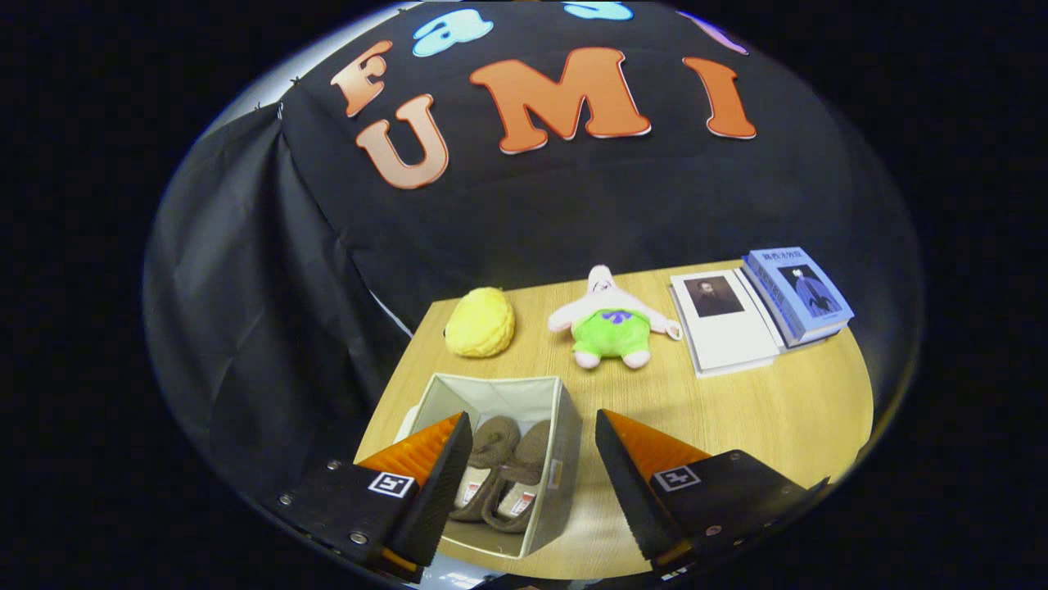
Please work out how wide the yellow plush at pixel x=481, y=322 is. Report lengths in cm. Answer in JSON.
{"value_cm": 14.3}
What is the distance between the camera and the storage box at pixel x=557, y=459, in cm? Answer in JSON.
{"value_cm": 23.5}
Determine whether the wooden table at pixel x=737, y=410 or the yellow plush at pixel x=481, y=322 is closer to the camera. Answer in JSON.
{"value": "wooden table"}
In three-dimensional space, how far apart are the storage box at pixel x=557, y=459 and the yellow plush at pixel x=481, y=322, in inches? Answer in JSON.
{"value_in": 13.4}
